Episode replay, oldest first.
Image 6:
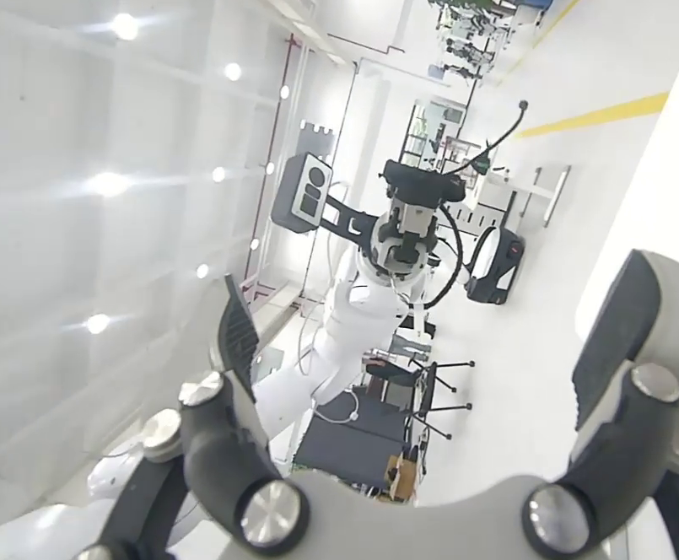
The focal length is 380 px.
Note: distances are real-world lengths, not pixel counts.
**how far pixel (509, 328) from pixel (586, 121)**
1.66m.

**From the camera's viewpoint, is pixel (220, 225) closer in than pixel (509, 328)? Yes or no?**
No.

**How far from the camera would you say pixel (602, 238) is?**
1.75m.

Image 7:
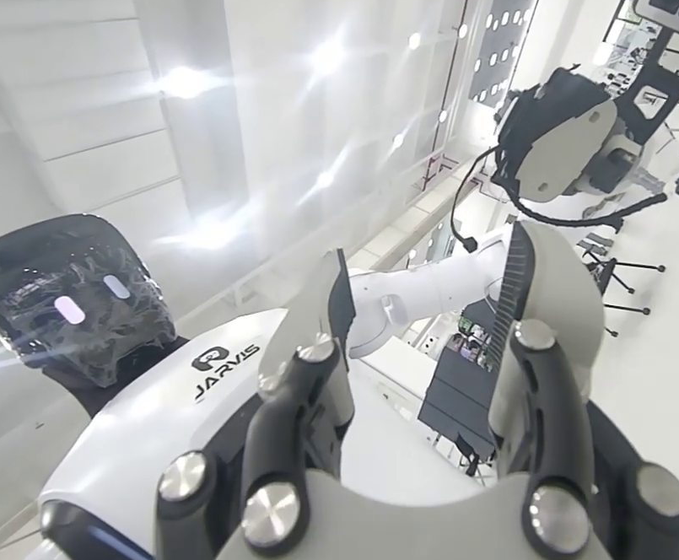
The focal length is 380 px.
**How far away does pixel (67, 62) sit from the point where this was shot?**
3.88m.

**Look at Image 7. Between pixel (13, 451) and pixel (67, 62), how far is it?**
4.35m.

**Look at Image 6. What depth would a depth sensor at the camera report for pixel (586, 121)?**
2.29m.

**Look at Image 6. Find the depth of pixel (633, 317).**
0.07m.

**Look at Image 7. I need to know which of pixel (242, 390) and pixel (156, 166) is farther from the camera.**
Pixel (156, 166).

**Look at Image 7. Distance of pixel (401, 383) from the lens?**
6.86m.

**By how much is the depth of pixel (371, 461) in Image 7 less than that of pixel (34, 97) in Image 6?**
3.92m.

